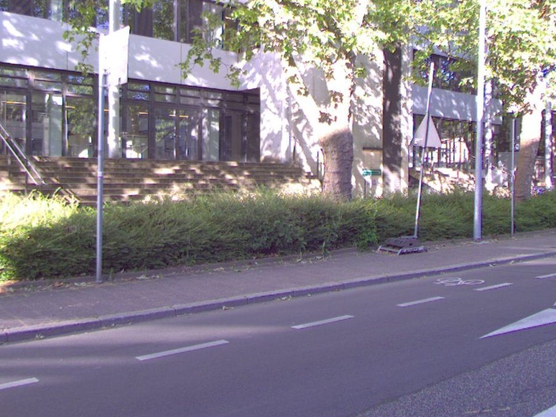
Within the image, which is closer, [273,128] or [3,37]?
[3,37]

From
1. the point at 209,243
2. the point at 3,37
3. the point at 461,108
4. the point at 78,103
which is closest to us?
the point at 209,243

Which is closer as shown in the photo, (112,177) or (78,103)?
(112,177)

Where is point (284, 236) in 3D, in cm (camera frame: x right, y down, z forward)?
(10, 50, 1143)

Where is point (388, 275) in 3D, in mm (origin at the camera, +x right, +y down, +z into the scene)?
(1841, 1072, 10300)

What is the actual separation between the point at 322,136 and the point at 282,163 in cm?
975

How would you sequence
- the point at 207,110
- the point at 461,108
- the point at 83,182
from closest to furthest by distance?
the point at 83,182, the point at 207,110, the point at 461,108

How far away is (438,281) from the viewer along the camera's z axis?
9.98 meters

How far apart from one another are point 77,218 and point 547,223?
14.9 meters

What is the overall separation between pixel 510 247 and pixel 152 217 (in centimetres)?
881

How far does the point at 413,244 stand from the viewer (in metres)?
13.2

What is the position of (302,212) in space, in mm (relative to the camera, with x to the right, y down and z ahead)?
(492, 62, 12287)

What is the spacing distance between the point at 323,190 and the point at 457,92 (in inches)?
1094

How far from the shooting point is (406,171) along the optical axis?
27.3 metres

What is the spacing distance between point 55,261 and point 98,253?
0.61 metres

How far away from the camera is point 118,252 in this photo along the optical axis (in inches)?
362

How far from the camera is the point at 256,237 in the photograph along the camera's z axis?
11.0m

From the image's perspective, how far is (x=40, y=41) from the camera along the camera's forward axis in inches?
814

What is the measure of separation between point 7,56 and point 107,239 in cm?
1374

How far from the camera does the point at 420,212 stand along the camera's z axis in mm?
15563

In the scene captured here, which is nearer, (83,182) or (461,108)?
(83,182)

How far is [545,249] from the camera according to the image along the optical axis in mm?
14358

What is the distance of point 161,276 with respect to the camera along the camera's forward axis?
30.1 ft
